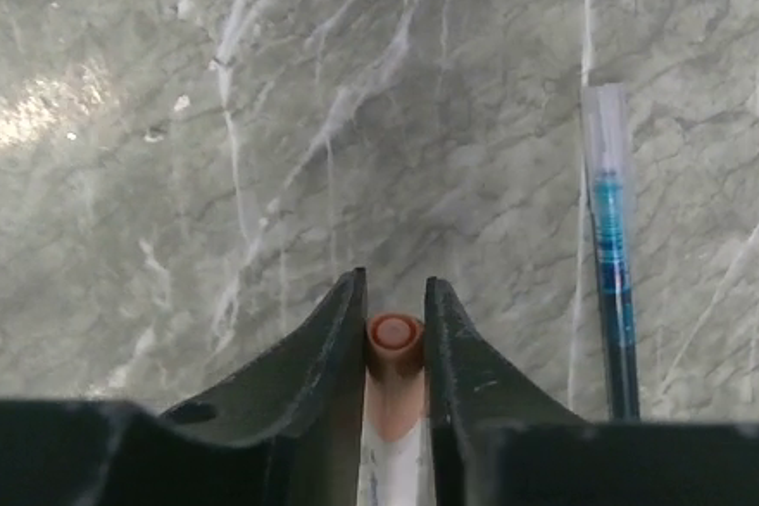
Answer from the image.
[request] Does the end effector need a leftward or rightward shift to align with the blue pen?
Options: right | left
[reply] right
